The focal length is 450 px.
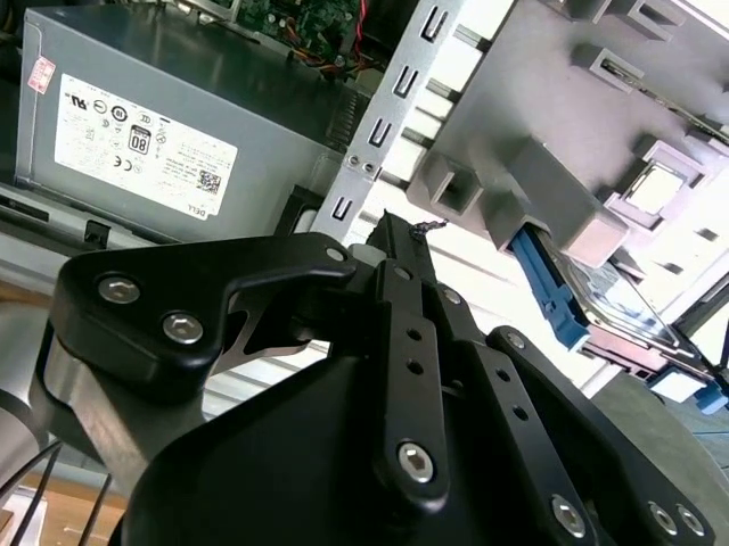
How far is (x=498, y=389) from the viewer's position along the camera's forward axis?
0.09 meters

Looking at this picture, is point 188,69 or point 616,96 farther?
point 616,96

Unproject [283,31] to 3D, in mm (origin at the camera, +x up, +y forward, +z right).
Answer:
(161, 300, -54)

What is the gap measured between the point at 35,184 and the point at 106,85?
6.4cm

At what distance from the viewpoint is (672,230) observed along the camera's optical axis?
0.39m

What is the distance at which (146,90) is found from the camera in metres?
0.19

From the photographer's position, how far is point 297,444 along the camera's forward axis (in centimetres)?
6.7

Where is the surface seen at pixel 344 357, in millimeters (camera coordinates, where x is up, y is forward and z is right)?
(-17, 90, -4)

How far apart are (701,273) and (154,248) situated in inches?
19.08

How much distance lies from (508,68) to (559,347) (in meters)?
0.29

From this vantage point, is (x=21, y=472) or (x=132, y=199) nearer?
(x=132, y=199)

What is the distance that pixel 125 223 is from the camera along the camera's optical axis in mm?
222

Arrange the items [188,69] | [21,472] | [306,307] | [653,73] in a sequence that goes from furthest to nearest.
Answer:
[21,472] > [653,73] > [188,69] > [306,307]

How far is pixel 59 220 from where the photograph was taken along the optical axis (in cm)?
21.3

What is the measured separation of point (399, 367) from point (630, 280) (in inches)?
13.50

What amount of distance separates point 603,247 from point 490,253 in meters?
0.17

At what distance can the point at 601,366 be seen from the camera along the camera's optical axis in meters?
0.48

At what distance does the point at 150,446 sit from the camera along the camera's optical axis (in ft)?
0.21

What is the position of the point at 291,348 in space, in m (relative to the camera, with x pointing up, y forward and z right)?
(-0.019, 0.110, -0.018)

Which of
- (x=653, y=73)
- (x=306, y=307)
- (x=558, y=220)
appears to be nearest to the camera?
(x=306, y=307)

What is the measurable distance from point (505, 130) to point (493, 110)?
18mm

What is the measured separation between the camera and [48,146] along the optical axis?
20.3cm
